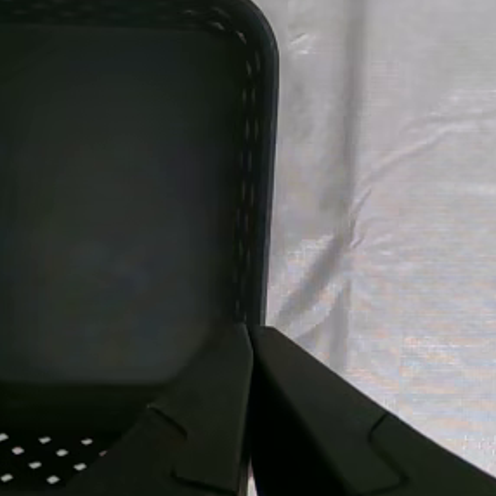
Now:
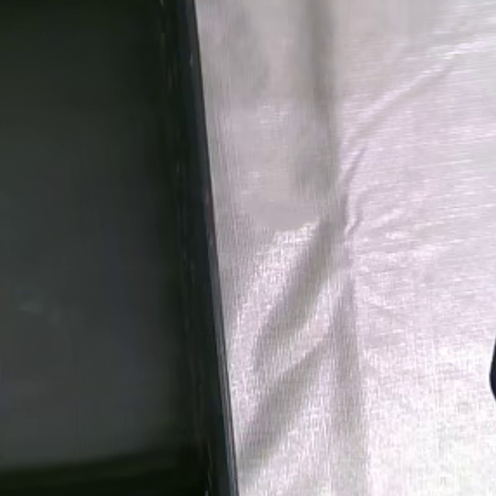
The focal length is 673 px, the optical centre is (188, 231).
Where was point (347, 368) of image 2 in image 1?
[338, 342]
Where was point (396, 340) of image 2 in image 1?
[375, 327]
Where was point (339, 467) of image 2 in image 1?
hidden
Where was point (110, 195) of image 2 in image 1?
[189, 197]
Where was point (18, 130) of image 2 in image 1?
[131, 143]
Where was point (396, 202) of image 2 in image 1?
[389, 229]
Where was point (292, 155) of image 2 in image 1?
[320, 186]
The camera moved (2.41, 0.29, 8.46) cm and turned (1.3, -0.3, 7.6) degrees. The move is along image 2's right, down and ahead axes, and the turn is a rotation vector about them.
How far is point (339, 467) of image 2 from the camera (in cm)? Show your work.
In image 1: hidden, so can't triangulate
Depth by eye ≈ 21.9 cm
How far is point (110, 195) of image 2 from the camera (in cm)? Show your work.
In image 1: (189, 197)
Lens distortion: small
Corrected for the turn = (189, 197) rotated by (-1.3, 0.3, -7.6) degrees = (189, 212)
Shift in x = 189 − 110 = 79 px
Pixels from centre = 189 − 188 = 1 px
Depth = (focal length × move right − pixels from centre × move ahead) / shift = (673 × 2.41 − 1 × 8.46) / 79 = (1621.93 − 8.46) / 79 = 1613.47 / 79 = 20.4 cm
